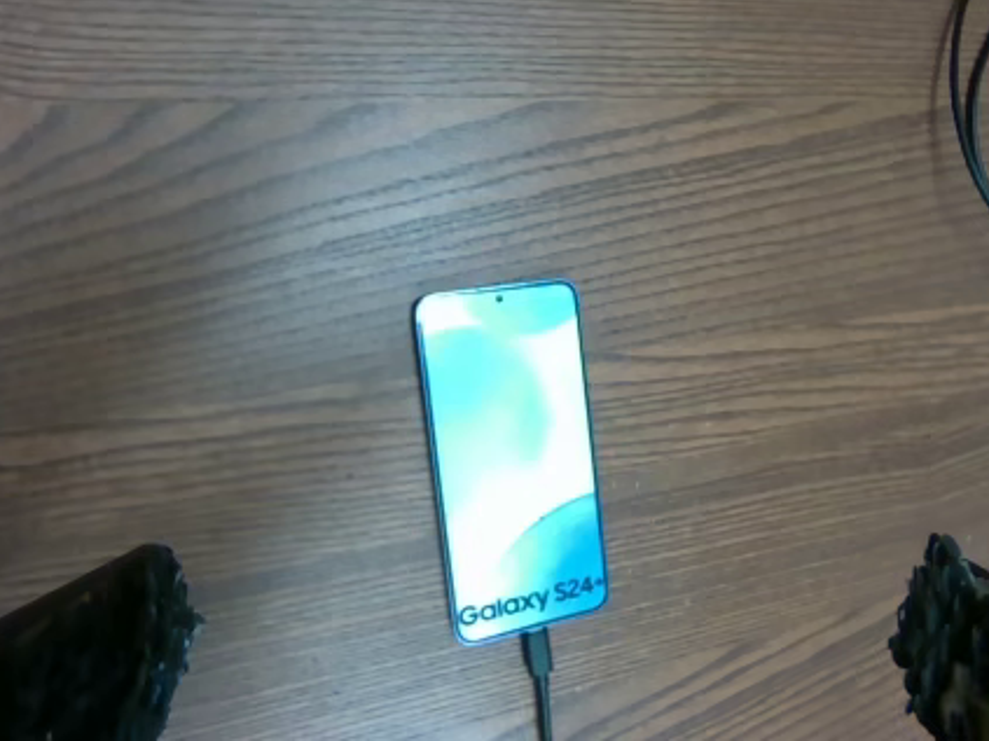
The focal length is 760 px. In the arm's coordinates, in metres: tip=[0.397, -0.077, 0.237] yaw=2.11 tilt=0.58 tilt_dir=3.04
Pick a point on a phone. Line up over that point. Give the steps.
Phone: at (501, 330)
Where the gripper would land: (344, 397)
Offset right in the picture ≈ 0.066 m
Offset up in the picture ≈ 0.029 m
Picture right, in the arm's axes = (cos(yaw), sin(yaw)) = (cos(2.11), sin(2.11)) = (-0.513, 0.858)
Picture up, in the arm's axes = (-sin(yaw), cos(yaw)) = (-0.858, -0.513)
Move = offset right × picture right + offset up × picture up = 0.066 × (-0.513, 0.858) + 0.029 × (-0.858, -0.513) = (-0.059, 0.042) m
Target = tip + move = (0.397, -0.077) + (-0.059, 0.042) = (0.338, -0.035) m
Distance to move = √((-0.059)² + 0.042²) = 0.072 m
Lined up before the move (within 0.02 m)? 0.072 ≥ 0.02, so no
